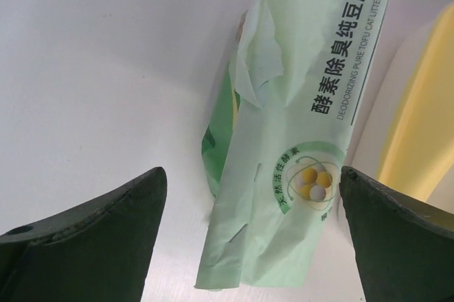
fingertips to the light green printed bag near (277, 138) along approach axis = 25mm
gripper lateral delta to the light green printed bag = Right 14mm
